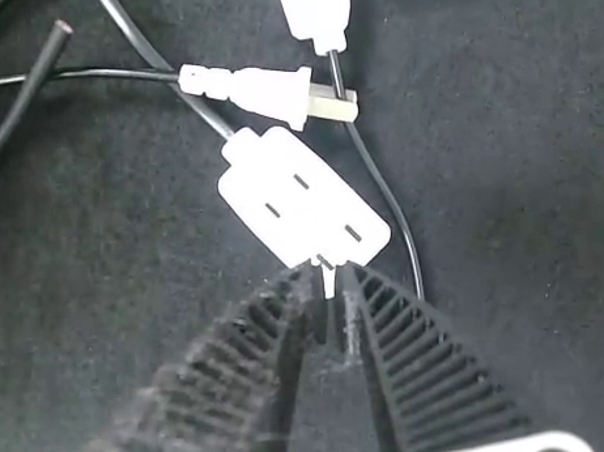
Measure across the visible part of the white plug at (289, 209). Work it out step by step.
Physical size ≈ 3.0 cm
Opposite edges: (260, 239), (332, 168)
Size in the image = √((332 - 260)² + (239 - 168)²) = 101 px
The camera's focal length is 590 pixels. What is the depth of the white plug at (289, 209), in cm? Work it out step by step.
Distance from the camera = focal length · physical size / size in the image = 590 · 3.0 / 101 = 17.5 cm
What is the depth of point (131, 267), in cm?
19.1
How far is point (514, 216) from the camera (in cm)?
20.2
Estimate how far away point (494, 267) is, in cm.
20.2
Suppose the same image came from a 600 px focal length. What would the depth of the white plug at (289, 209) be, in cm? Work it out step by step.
Distance from the camera = focal length · physical size / size in the image = 600 · 3.0 / 101 = 17.8 cm
